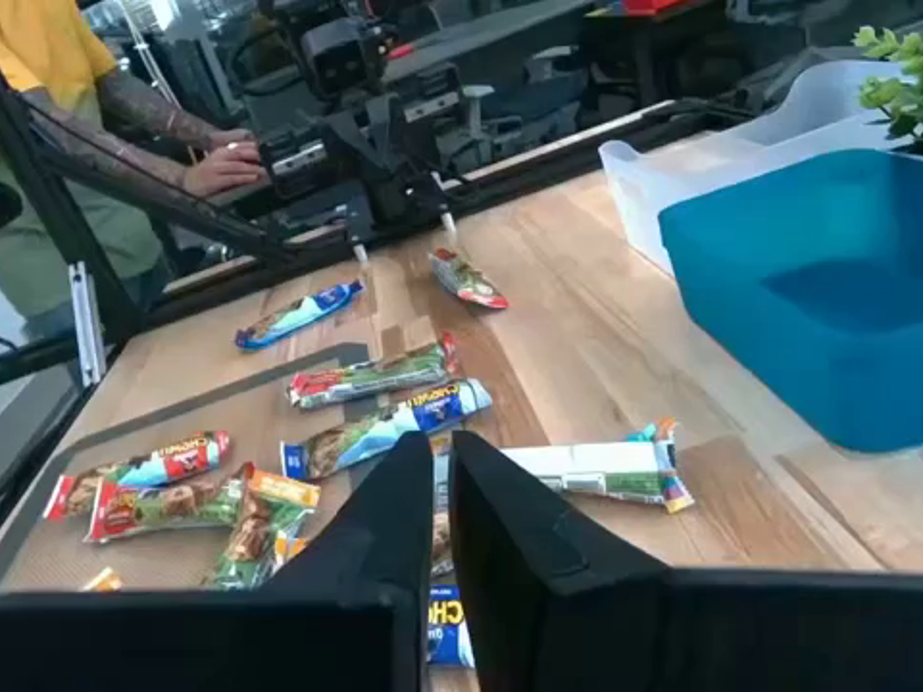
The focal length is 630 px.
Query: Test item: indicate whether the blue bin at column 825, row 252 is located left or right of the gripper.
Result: right
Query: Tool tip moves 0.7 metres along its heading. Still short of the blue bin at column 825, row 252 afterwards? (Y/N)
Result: N
